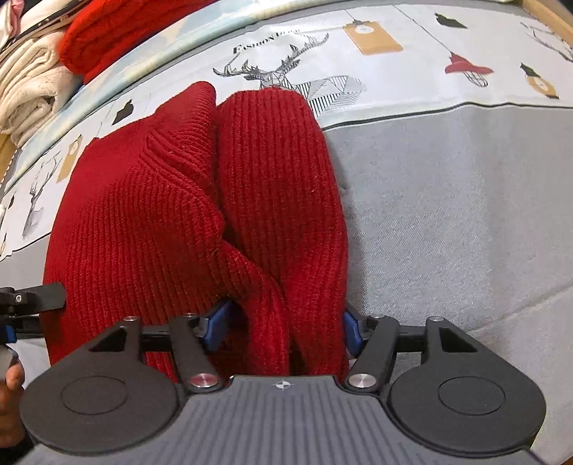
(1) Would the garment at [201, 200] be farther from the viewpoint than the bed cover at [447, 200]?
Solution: No.
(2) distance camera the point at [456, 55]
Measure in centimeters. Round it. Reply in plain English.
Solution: From where the picture was taken, the point at [456, 55] is about 24 centimeters away.
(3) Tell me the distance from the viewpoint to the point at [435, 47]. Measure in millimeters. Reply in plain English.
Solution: Measured from the camera, the point at [435, 47] is 252 millimeters away.
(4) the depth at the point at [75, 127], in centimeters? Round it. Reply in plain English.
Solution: The point at [75, 127] has a depth from the camera of 49 centimeters.
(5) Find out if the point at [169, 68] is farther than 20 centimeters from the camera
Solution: Yes.
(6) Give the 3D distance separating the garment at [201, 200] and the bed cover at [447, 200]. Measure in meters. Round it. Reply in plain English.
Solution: Straight-line distance, the garment at [201, 200] to the bed cover at [447, 200]: 0.18 meters.
